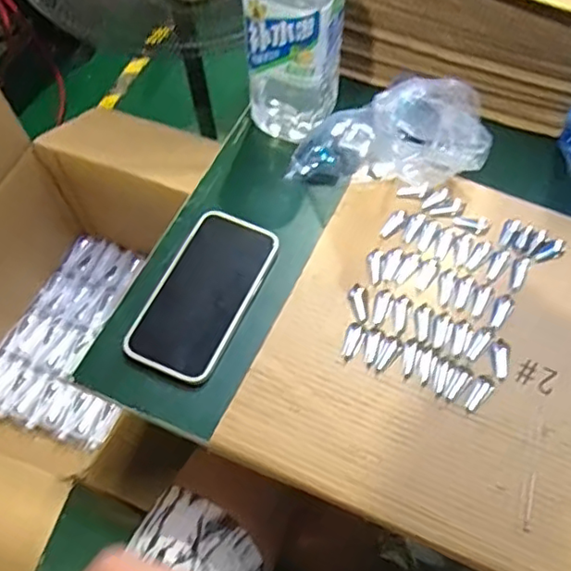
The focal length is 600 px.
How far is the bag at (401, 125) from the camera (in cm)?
58.1
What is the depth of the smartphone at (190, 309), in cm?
55.1
